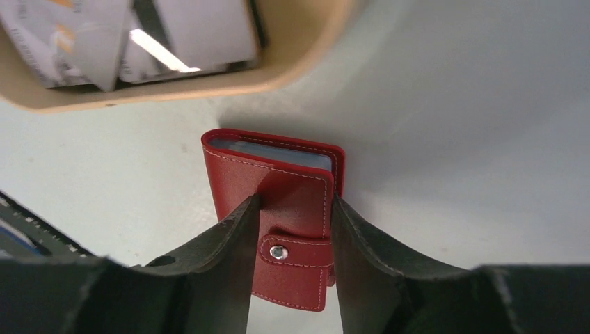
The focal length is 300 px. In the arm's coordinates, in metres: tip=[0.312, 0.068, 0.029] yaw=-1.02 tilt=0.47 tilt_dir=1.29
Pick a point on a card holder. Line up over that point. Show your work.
Card holder: at (278, 175)
Going straight down, the gripper lands at: (294, 201)
Error right in the picture ~ -0.007 m
Error up in the picture ~ 0.016 m
Picture right, in the arm's axes = (cos(yaw), sin(yaw)) = (cos(-1.02), sin(-1.02)) = (0.523, -0.852)
Picture up, in the arm's axes = (-sin(yaw), cos(yaw)) = (0.852, 0.523)
Move = error right * picture right + error up * picture up = -0.007 * (0.523, -0.852) + 0.016 * (0.852, 0.523) = (0.010, 0.014) m
Goal = tip + move = (0.312, 0.068) + (0.010, 0.014) = (0.322, 0.082) m
Length of the move = sqrt(0.010**2 + 0.014**2) = 0.017 m
Lined up already (within 0.02 m)? 0.017 < 0.02, so yes
